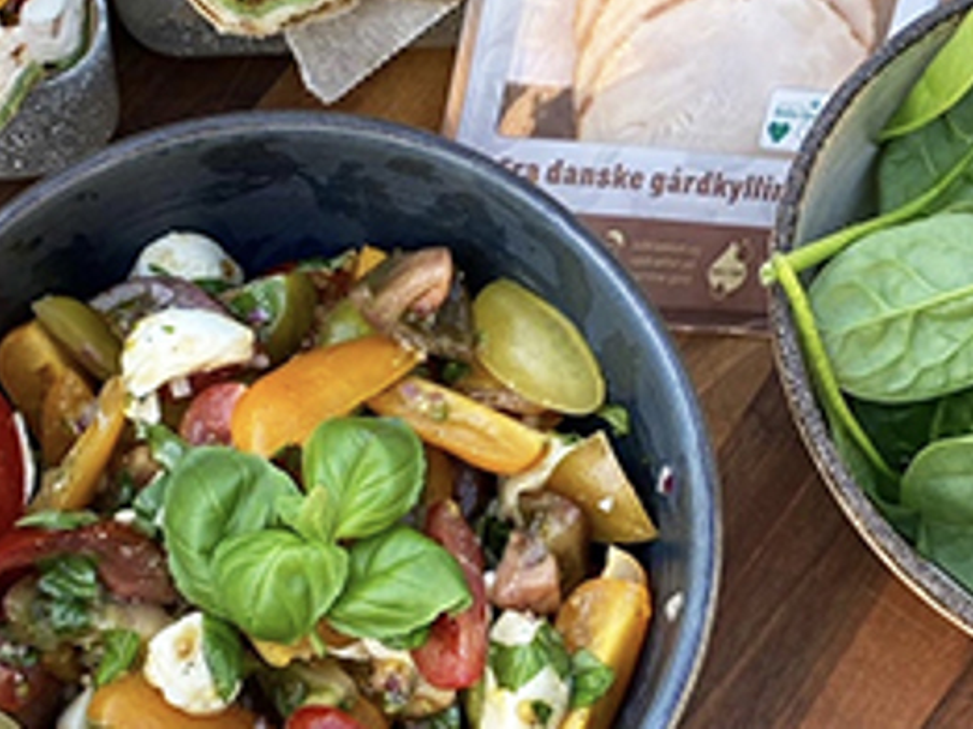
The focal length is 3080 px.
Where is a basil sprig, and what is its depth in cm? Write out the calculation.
Pixel: (312, 539)
Opposite edges: (163, 521), (453, 558)
Apparent size = sqrt((453 - 163)^2 + (558 - 521)^2) = 292 px
Real size ≈ 5.0 cm
Depth = focal length * real size / apparent size = 3080 * 5.0 / 292 = 52.7 cm
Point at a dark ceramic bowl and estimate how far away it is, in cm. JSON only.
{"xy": [269, 226], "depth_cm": 61.0}
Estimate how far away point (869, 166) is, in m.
0.597
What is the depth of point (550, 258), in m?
0.577
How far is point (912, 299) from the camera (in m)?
0.555
